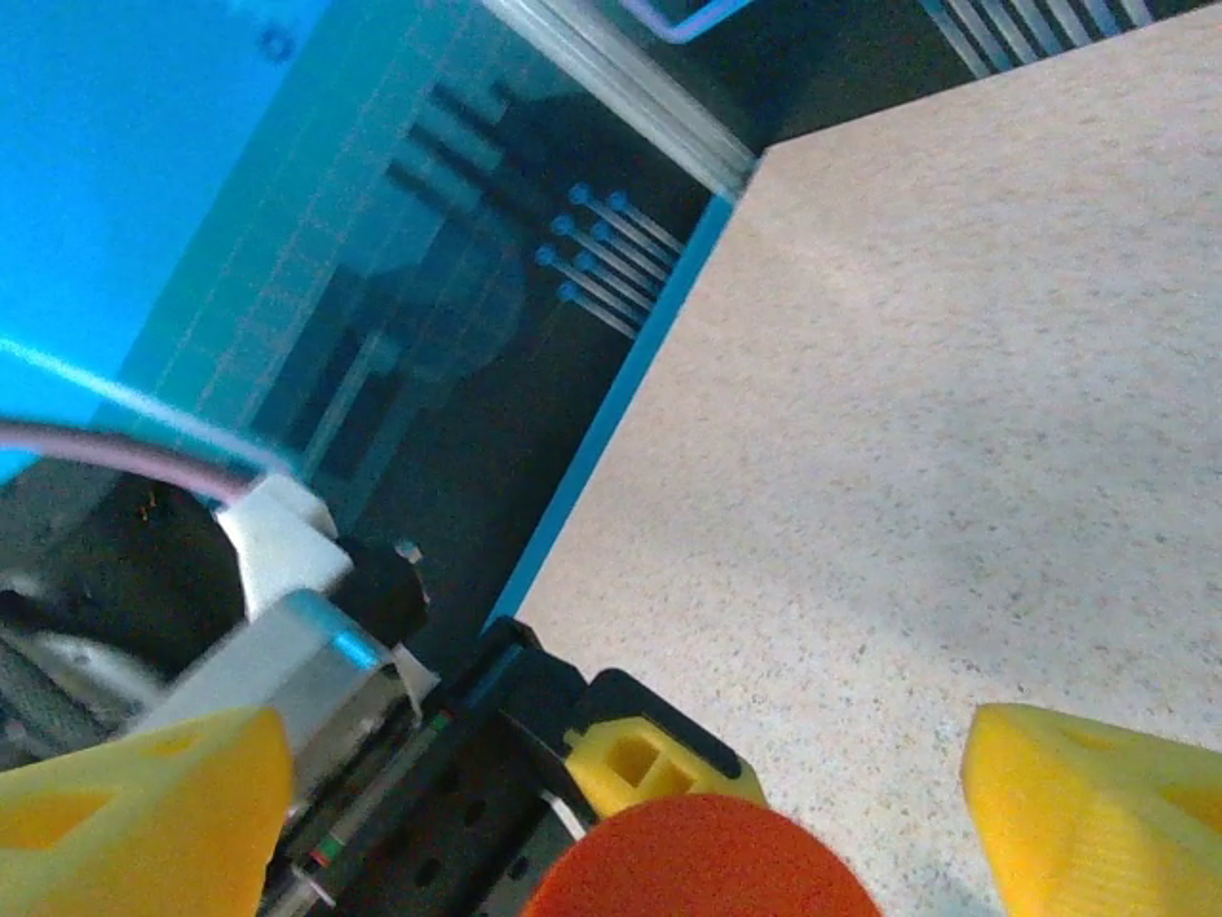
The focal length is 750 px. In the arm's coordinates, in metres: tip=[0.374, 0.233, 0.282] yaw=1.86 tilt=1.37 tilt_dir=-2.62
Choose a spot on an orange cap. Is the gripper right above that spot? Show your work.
Orange cap: at (680, 854)
Spot straight below the gripper: (716, 779)
Offset right in the picture ≈ -0.005 m
Offset up in the picture ≈ -0.009 m
Picture right, in the arm's axes = (cos(yaw), sin(yaw)) = (cos(1.86), sin(1.86)) = (-0.285, 0.958)
Picture up, in the arm's axes = (-sin(yaw), cos(yaw)) = (-0.958, -0.285)
Move = offset right × picture right + offset up × picture up = -0.005 × (-0.285, 0.958) + (-0.009) × (-0.958, -0.285) = (0.010, -0.002) m
New position = tip + move = (0.374, 0.233) + (0.010, -0.002) = (0.384, 0.231) m
Distance to move = √(0.010² + (-0.002)²) = 0.010 m
Lined up (within 0.02 m)? 0.010 < 0.02, so yes
